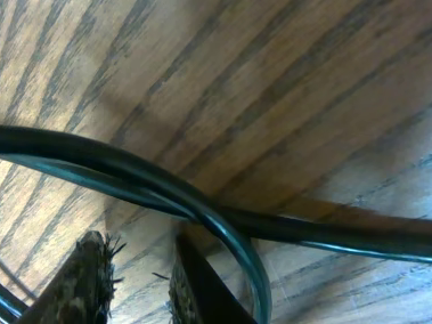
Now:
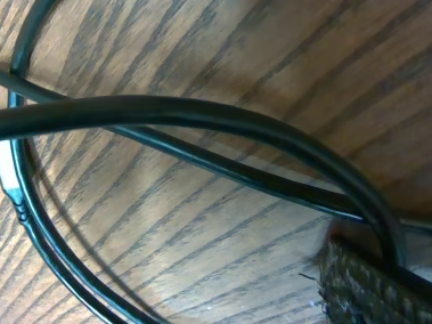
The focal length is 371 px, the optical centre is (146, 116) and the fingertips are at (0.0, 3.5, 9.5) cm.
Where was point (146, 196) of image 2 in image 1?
[60, 216]
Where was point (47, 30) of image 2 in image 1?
out of view
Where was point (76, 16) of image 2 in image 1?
out of view
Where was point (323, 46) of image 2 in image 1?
[205, 51]
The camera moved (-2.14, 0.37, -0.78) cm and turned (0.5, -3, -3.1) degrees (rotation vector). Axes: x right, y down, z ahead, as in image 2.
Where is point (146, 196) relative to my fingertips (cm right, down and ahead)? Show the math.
Same point in image 1: (60, 216)
Lens distortion: small
With the camera's turn undone = (60, 216) rotated by (-0.5, 3, 3.1) degrees = (75, 214)
Disparity in x = 75 - 146 = -71 px
Pixels from centre = 75 - 146 = -71 px
Depth = (focal length * move right - pixels from centre * move ahead) / disparity = (371 * (-2.14) - (-71) * (-0.78)) / (-71) = (-793.94 - 55.38) / (-71) = -849.32 / (-71) = 12.0 cm
Right of the camera = (x - centre x) * depth / focal length = (146 - 146) * 12.0 / 371 = 0.0 cm
Down from the camera = (y - centre y) * depth / focal length = (196 - 116) * 12.0 / 371 = 2.6 cm
Offset = (right, down, depth) - fingertips = (0.0, 2.6, 12.0) - (0.0, 3.5, 9.5) = (0.0, -0.9, 2.5) cm
Between the fingers? no
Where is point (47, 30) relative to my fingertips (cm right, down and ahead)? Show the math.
Same point in image 1: out of view, so can't triangulate
Depth: about 11.0 cm
Right of the camera = (x - centre x) * depth / focal length = (47 - 146) * 11.0 / 371 = -2.9 cm
Down from the camera = (y - centre y) * depth / focal length = (30 - 116) * 11.0 / 371 = -2.5 cm
Offset = (right, down, depth) - fingertips = (-2.9, -2.5, 11.0) - (0.0, 3.5, 9.5) = (-2.9, -6.0, 1.5) cm
Between the fingers? no
